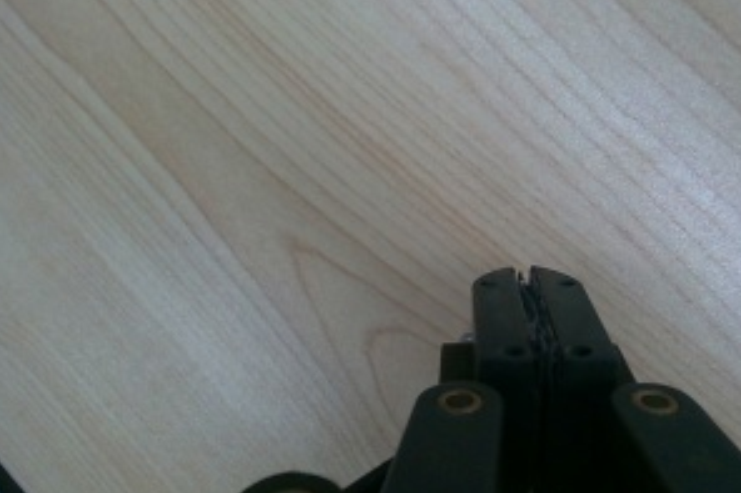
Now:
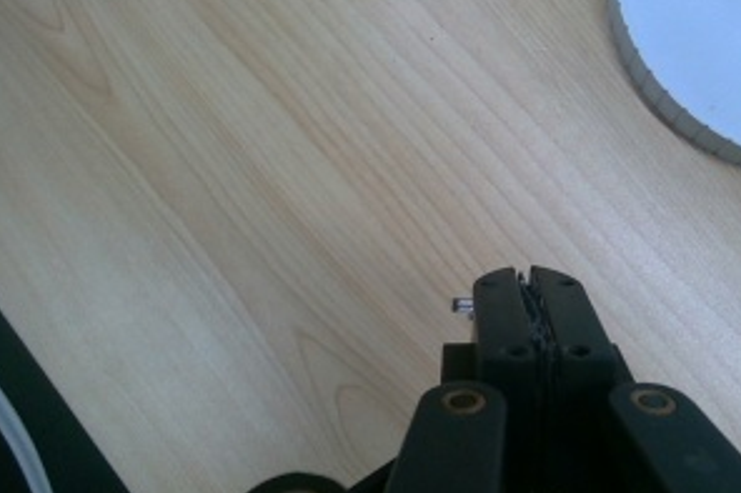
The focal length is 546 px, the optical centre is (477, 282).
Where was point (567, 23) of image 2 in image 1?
out of view
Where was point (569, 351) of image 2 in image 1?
on the gripper
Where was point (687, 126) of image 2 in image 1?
out of view
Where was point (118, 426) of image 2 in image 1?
[25, 424]
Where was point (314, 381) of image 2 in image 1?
[326, 326]
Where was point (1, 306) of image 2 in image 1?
out of view
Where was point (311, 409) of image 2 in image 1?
[326, 373]
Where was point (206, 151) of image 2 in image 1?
out of view
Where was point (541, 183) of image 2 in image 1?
out of view
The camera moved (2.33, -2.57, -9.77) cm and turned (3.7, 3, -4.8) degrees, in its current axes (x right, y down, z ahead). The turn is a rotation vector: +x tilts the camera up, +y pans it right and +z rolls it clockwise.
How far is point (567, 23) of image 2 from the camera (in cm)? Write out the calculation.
Match in image 1: out of view, so can't triangulate
Estimated depth ≈ 22.6 cm
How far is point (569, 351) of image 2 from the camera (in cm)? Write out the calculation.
Match in image 1: it moves with the camera, so can't triangulate
Estimated depth ≈ 8.3 cm
